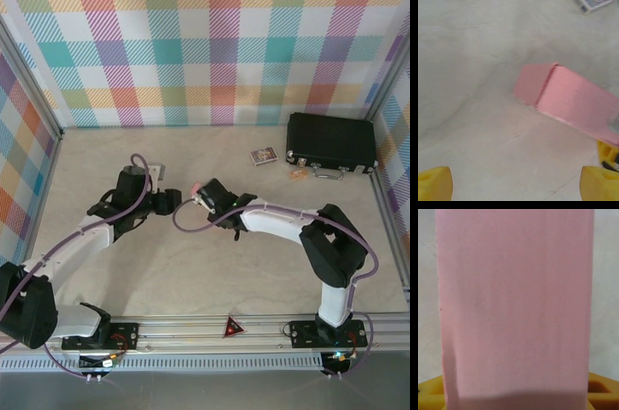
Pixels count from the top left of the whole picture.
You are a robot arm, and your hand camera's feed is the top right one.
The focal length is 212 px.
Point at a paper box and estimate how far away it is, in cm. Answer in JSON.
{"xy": [560, 98], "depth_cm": 18.0}
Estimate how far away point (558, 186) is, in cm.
25.7
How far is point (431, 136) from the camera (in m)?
0.23
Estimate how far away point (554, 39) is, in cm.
34.5
